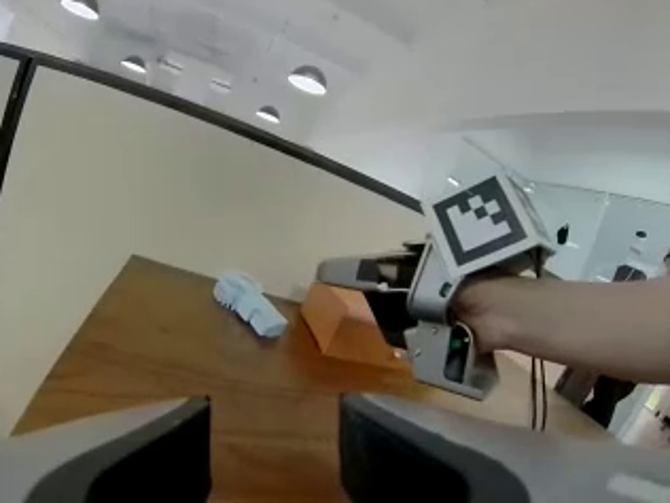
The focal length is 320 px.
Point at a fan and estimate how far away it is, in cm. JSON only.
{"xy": [249, 304], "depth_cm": 45.5}
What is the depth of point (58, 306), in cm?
51.7
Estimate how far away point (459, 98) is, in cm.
289.5
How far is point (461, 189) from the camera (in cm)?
21.5
